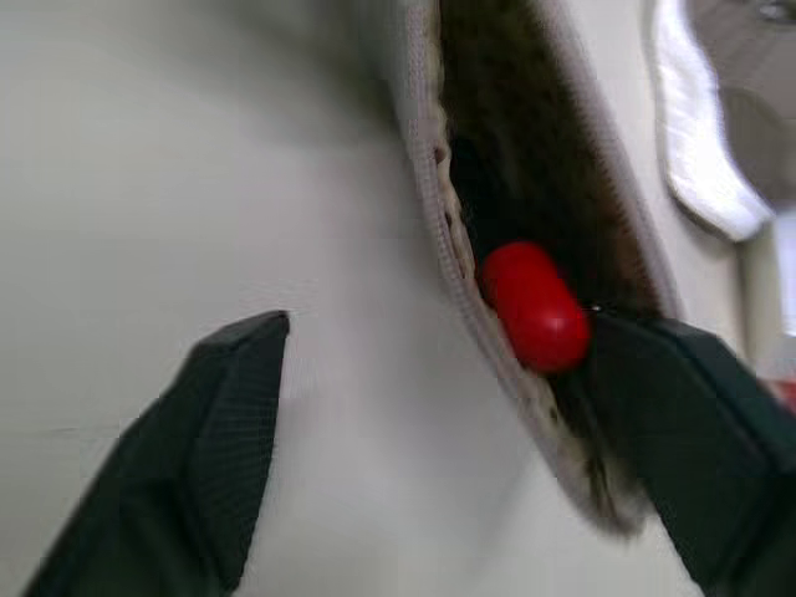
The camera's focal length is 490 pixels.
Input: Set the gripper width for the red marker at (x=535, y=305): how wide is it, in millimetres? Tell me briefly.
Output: The red marker at (x=535, y=305) is roughly 15 millimetres across.
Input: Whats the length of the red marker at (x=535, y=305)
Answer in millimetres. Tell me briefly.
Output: The estimated length of the red marker at (x=535, y=305) is 29 millimetres.
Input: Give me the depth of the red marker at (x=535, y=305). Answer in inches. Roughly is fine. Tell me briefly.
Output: The estimated depth of the red marker at (x=535, y=305) from the camera is 4 inches.
